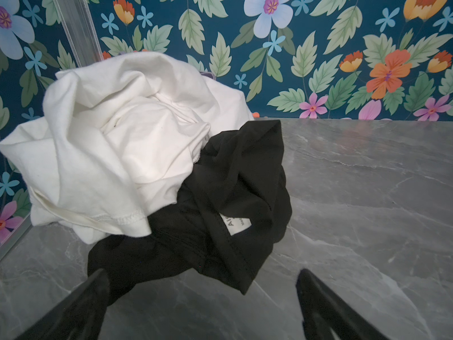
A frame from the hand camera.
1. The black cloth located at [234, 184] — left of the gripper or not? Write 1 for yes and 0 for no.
0
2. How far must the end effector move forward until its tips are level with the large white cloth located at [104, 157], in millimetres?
About 77 mm along the axis.
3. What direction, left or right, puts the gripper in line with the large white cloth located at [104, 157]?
I'm going with left.
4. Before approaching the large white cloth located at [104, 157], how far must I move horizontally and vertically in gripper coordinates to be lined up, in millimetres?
Move 76 mm left and 31 mm up.
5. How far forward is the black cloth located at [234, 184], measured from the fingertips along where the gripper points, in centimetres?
Roughly 8.1 cm ahead of the tips.
